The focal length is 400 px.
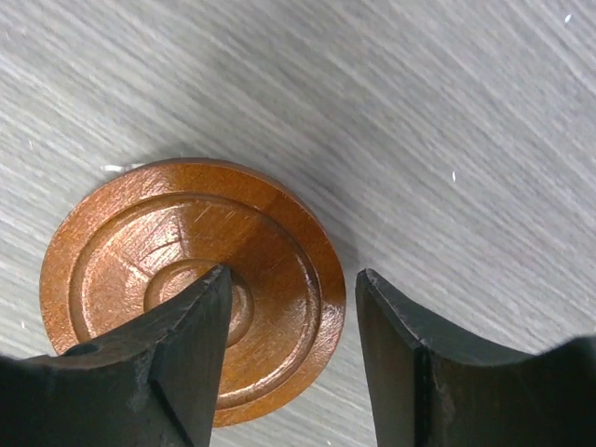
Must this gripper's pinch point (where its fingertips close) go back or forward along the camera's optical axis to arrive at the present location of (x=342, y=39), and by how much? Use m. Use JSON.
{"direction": "back", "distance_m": 0.018}

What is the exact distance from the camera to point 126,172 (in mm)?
136

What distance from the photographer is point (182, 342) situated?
0.087 meters

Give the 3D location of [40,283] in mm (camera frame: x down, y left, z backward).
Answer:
(21, 91, -141)

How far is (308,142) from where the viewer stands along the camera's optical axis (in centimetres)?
14.1

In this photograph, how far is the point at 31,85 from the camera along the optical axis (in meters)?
0.128

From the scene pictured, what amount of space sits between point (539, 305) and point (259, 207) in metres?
0.129

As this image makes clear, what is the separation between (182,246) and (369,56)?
0.090 m

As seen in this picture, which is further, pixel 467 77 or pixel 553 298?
pixel 553 298

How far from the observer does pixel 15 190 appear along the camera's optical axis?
0.138 m

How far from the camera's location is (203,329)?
0.104 meters

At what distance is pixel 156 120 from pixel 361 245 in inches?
3.37

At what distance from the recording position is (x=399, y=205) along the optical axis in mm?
151

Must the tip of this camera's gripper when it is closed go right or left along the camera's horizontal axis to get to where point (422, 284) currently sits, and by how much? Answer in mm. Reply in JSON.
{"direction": "right", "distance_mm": 52}

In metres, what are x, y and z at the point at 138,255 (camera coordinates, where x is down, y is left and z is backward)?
(0.011, 0.056, -0.140)

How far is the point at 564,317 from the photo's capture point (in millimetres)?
175

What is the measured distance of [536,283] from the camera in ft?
0.550

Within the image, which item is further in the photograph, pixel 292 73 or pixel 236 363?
pixel 236 363

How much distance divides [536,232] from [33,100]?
7.40 inches

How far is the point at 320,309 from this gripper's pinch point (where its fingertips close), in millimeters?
17

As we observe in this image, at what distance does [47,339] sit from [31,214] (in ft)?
0.169

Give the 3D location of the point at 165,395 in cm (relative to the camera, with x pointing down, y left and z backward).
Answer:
(3.2, 2.5, -7.5)

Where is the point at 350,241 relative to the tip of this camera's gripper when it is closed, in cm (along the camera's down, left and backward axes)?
(-1.3, -2.2, -0.5)

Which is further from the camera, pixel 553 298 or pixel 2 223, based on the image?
pixel 553 298
